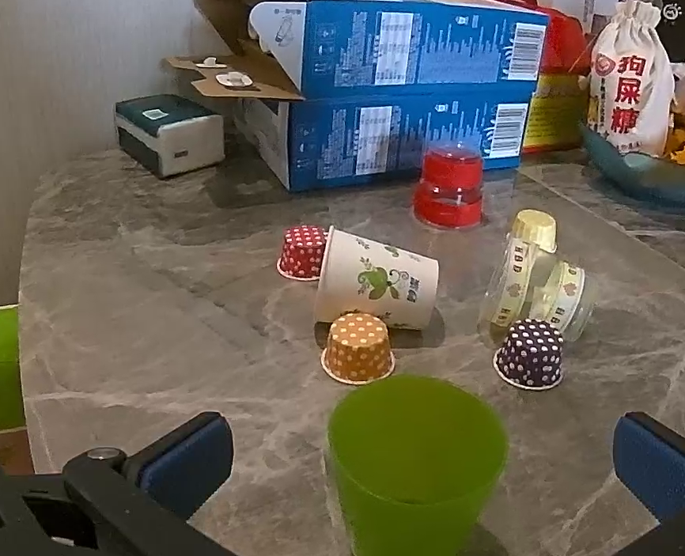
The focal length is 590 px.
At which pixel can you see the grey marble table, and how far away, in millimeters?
[145, 323], 412 millimeters

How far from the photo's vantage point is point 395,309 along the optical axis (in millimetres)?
387

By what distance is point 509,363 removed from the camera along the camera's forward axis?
14.56 inches

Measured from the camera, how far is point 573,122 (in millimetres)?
753

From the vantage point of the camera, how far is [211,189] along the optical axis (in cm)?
61.3

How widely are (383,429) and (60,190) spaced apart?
52.3 centimetres

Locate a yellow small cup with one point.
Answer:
[536, 230]

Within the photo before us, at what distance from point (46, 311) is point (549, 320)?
0.373 metres

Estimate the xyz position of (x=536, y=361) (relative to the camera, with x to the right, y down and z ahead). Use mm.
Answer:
(122, 53, 358)

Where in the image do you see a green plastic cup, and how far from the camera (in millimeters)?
(415, 474), 246 millimeters

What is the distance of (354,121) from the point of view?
1.910 feet

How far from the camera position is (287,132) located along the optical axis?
1.864ft

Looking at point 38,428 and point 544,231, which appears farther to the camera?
point 544,231

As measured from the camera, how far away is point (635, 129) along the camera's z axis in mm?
577

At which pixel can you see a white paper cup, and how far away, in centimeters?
(376,288), 38.2 centimeters

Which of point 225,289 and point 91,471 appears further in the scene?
point 225,289

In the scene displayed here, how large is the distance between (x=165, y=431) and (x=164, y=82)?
1.738 feet

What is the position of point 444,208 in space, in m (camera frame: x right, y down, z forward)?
(0.095, -0.065, 0.541)

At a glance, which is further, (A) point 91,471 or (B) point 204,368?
(B) point 204,368

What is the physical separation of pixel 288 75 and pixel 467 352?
35.1 cm

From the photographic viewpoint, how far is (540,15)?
0.601 metres
